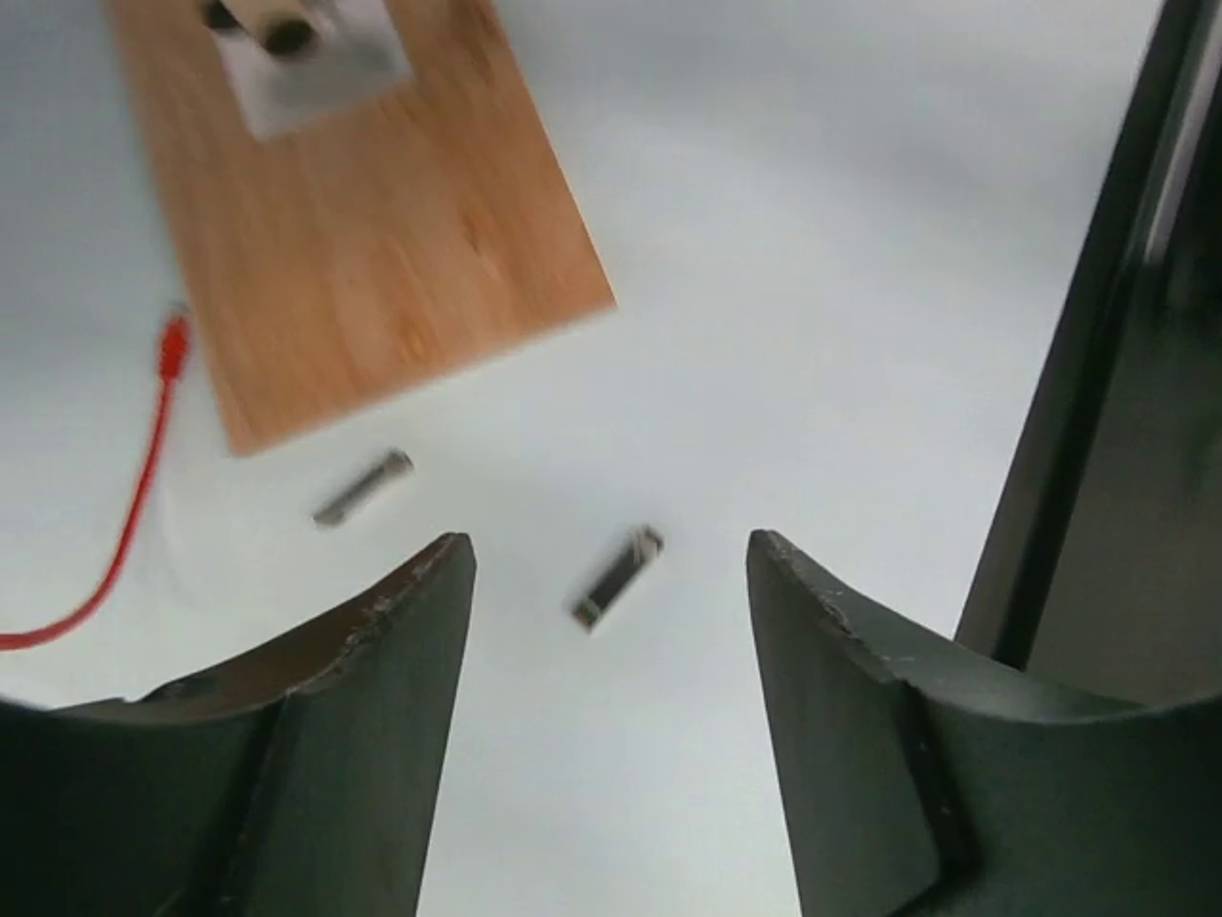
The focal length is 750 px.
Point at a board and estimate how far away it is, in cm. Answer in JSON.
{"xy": [363, 230], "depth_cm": 41.1}
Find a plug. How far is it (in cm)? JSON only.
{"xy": [174, 344], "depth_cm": 41.8}
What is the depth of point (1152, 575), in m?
0.361
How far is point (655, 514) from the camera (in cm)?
38.5
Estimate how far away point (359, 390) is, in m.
0.394
